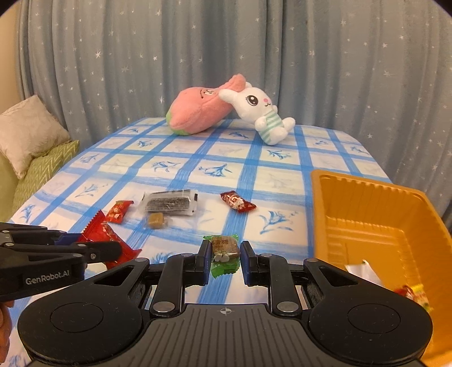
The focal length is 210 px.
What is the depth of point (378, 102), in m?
0.56
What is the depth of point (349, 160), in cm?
43.9
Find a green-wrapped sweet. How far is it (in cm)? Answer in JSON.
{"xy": [224, 252], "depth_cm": 12.8}
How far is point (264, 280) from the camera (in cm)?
9.2
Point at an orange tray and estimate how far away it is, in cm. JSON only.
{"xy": [367, 214], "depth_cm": 26.5}
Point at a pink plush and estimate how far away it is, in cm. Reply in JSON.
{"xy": [197, 111], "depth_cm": 49.0}
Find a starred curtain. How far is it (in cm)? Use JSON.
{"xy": [141, 56], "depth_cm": 65.1}
